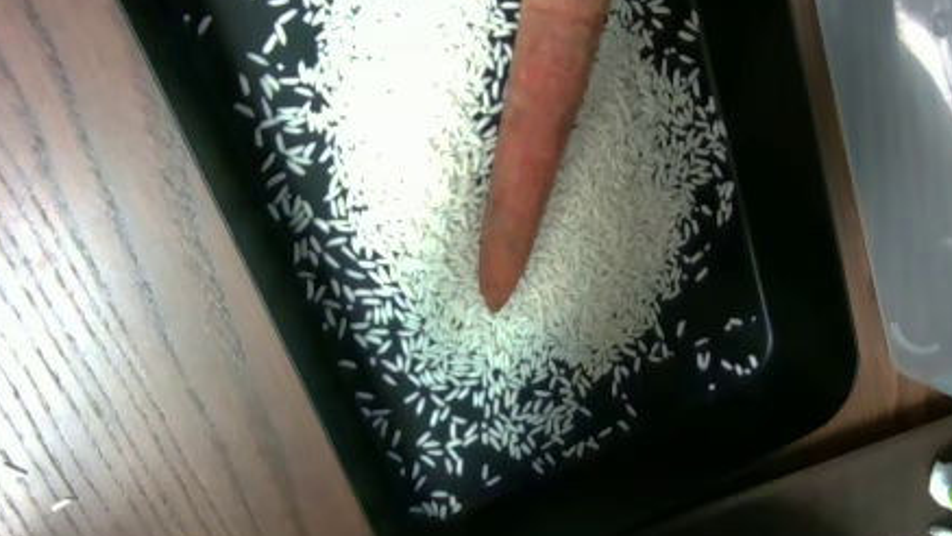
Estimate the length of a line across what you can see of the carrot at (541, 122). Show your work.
Real span ≈ 2.2 cm
Edge pixels: (504, 116), (571, 128)
Apparent span = √((571 - 504)² + (128 - 116)²) = 68 px
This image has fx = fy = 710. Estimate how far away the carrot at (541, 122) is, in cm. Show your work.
Distance = focal length × real span / apparent span = 710 × 2.2 / 68 = 23.0 cm
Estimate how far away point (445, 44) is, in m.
0.232
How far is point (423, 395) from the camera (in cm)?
25.9
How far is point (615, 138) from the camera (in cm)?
25.7
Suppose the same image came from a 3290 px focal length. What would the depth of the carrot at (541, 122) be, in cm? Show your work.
Distance = focal length × real span / apparent span = 3290 × 2.2 / 68 = 106.4 cm
